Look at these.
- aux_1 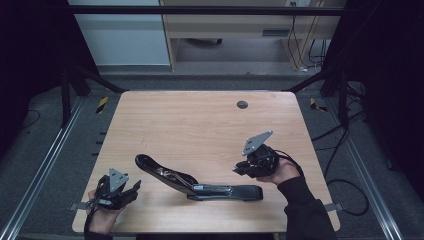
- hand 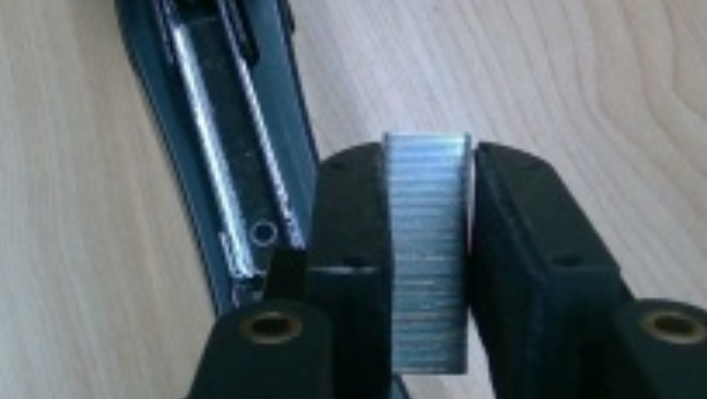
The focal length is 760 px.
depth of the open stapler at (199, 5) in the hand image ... 207 mm
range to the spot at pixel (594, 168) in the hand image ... 230 mm
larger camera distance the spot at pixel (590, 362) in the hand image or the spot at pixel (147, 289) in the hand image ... The spot at pixel (147, 289) in the hand image
